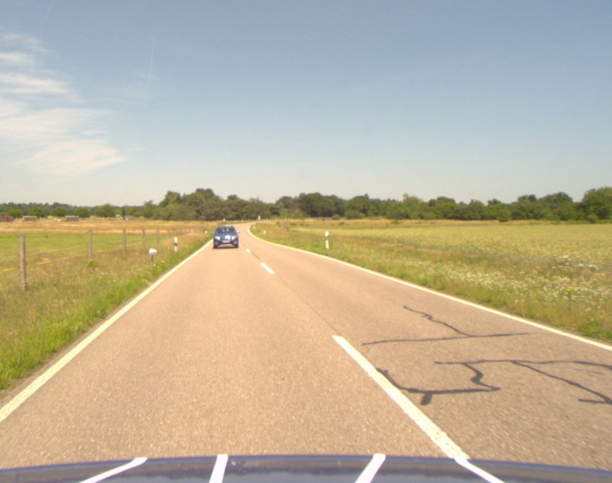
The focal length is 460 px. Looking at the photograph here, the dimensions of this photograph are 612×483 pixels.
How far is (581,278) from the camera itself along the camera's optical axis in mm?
15550

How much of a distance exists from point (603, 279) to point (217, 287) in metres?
11.1

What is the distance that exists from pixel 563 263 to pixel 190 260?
1437cm

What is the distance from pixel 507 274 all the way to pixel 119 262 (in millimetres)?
13694

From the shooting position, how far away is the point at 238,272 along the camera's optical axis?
1588 centimetres

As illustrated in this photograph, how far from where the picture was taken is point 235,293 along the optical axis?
10.9m

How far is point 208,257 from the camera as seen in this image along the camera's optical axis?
2263cm

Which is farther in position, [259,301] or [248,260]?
[248,260]

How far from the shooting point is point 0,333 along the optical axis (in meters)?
6.14

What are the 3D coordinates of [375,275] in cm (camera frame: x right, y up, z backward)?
(196, -103, -1512)

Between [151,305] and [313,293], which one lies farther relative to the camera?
[313,293]

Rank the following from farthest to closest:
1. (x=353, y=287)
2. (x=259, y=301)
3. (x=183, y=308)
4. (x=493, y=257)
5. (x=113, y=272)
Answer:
1. (x=493, y=257)
2. (x=113, y=272)
3. (x=353, y=287)
4. (x=259, y=301)
5. (x=183, y=308)

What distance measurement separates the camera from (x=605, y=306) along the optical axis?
9761 mm

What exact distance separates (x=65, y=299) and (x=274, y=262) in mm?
10839

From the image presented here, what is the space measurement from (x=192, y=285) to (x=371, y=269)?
6405 mm

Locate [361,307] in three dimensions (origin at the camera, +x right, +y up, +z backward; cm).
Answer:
(96, -128, -949)

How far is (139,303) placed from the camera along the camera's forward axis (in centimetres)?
951

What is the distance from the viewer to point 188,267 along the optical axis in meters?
17.5

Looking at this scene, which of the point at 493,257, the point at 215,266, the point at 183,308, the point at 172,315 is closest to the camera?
the point at 172,315

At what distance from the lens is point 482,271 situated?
57.1 feet

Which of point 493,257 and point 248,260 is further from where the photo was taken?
point 493,257

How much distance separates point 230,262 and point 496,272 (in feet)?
32.2

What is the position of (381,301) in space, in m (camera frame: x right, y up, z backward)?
(1.45, -1.25, -10.22)
